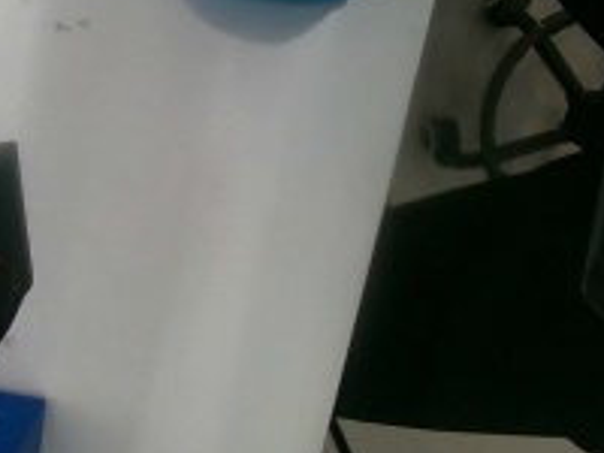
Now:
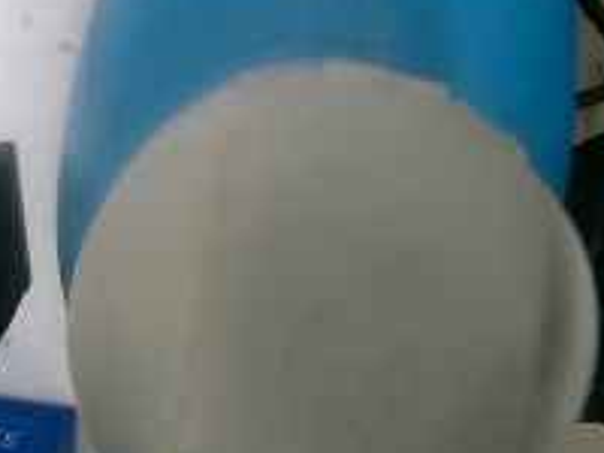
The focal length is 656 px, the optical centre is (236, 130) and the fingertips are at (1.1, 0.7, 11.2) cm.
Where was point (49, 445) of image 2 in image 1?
[17, 432]
